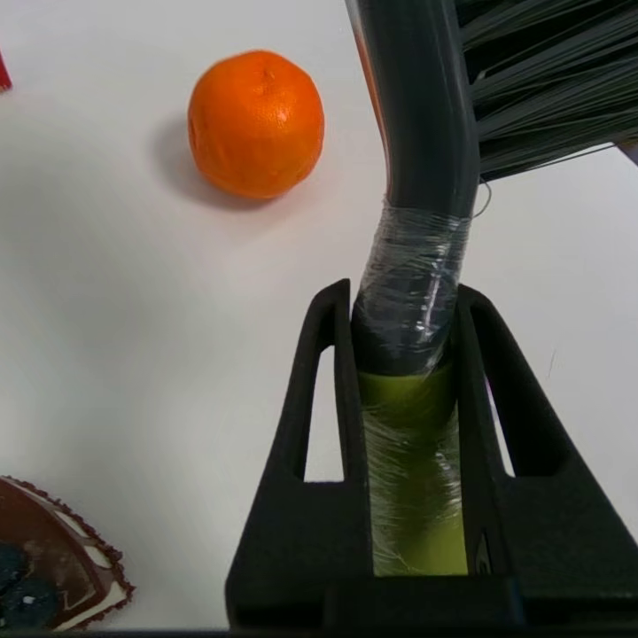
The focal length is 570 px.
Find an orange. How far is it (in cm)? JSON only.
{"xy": [255, 125], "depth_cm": 27.9}
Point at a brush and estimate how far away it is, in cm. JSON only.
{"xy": [411, 462], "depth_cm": 11.2}
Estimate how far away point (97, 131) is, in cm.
34.4
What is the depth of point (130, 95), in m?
0.362
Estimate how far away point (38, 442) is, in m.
0.259
